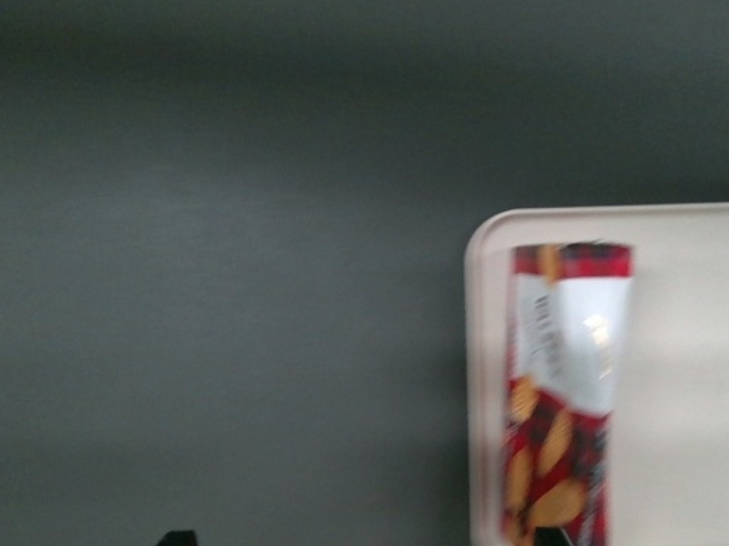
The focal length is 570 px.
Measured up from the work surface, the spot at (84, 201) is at 0.0in.
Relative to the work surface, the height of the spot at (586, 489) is 4.2in.
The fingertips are 9.8in off the work surface.
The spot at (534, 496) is 2.5in above the work surface.
